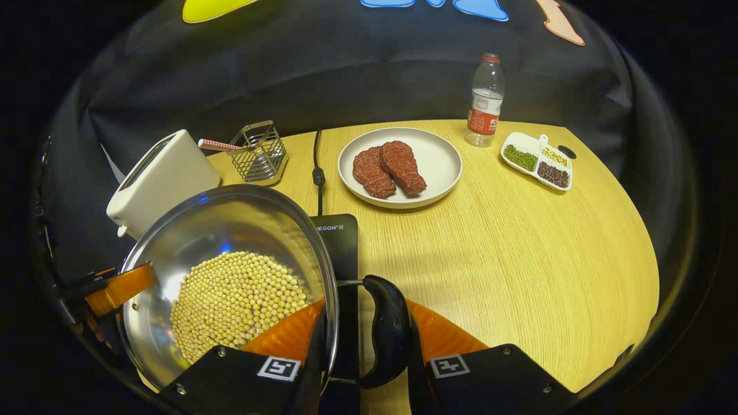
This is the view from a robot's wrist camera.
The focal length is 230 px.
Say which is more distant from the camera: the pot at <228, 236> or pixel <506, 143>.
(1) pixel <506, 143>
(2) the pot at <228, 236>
1
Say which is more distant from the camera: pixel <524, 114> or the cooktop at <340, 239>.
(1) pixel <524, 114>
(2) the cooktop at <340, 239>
1
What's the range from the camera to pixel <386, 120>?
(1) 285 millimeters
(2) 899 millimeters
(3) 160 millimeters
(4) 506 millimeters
4
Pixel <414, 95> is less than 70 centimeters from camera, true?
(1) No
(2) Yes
2
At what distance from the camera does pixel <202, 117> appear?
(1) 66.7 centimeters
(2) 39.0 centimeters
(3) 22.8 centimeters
2
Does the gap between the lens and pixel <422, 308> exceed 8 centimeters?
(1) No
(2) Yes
2
